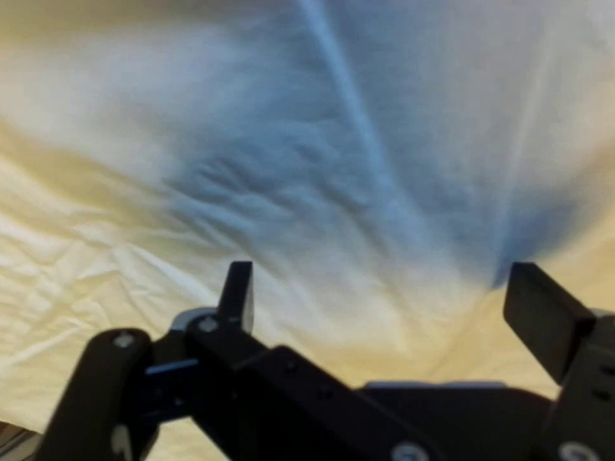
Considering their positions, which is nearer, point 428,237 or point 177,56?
point 177,56

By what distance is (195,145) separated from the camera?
16.0 cm

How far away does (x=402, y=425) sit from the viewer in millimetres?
75

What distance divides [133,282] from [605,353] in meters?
0.165

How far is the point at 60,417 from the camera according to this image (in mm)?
83

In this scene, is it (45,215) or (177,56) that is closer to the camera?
(177,56)

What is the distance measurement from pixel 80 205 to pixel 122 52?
0.062 meters

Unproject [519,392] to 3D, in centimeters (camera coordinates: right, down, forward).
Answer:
(4.3, 3.3, 9.7)

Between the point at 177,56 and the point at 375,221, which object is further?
the point at 375,221

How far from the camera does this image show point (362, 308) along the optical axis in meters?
0.200

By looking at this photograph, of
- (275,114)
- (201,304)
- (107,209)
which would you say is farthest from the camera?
(201,304)

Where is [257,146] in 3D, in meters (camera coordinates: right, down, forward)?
(-0.017, -0.029, 0.160)

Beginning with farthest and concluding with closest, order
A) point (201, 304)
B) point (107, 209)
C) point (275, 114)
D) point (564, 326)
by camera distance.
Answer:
point (201, 304), point (107, 209), point (275, 114), point (564, 326)

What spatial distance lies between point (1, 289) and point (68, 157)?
7.9 cm

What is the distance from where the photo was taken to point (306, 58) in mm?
145

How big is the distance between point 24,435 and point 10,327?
287 mm

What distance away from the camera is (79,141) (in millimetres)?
159

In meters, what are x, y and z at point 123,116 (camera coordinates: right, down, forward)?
(-0.062, -0.038, 0.155)

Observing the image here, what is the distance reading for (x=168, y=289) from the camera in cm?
19.6

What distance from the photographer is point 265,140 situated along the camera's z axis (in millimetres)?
159

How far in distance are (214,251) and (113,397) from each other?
0.100m

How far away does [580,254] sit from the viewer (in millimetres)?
187

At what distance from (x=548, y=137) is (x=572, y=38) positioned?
0.032 m
